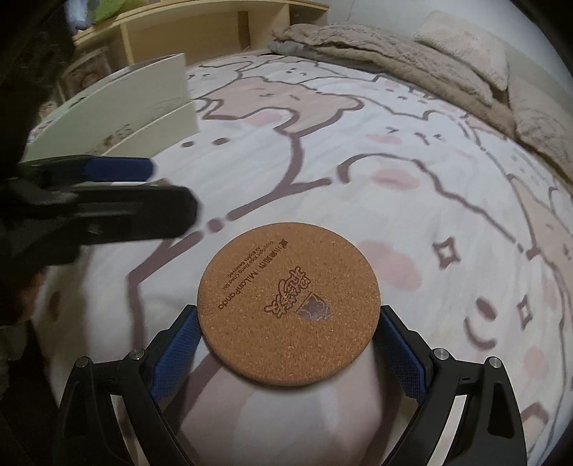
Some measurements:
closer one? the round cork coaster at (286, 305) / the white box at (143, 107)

the round cork coaster

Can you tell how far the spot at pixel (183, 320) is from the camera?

about 3.7 inches

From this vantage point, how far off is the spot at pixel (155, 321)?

about 4.3 inches

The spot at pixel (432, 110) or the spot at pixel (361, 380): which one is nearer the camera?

the spot at pixel (361, 380)

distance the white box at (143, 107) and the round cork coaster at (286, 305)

about 10.1 inches

